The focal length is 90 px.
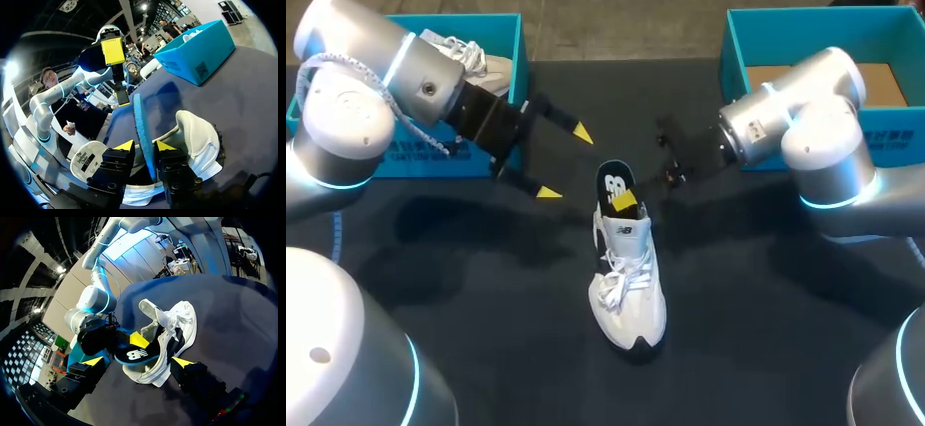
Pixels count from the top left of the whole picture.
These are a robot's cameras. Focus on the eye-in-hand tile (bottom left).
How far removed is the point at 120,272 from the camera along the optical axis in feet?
6.385

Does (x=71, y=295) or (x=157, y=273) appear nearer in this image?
(x=71, y=295)

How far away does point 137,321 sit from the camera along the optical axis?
48.0cm

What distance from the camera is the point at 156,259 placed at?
2.254 metres

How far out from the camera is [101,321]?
9.80 inches

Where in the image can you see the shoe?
[174,330]

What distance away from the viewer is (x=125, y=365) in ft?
0.653

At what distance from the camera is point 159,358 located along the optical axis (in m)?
0.185

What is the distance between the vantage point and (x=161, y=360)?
18.7cm

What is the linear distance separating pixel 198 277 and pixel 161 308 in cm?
27.3

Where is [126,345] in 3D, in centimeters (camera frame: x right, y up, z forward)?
(-2.8, -5.1, 21.0)

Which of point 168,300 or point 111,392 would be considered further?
point 168,300

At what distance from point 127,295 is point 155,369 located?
76.6cm

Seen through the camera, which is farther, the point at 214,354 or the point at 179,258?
the point at 179,258

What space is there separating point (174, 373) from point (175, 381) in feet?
0.518

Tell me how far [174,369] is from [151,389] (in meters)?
0.194

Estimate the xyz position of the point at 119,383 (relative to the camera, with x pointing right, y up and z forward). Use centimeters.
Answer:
(-7.6, -24.0, 30.7)

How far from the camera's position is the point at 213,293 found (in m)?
0.257
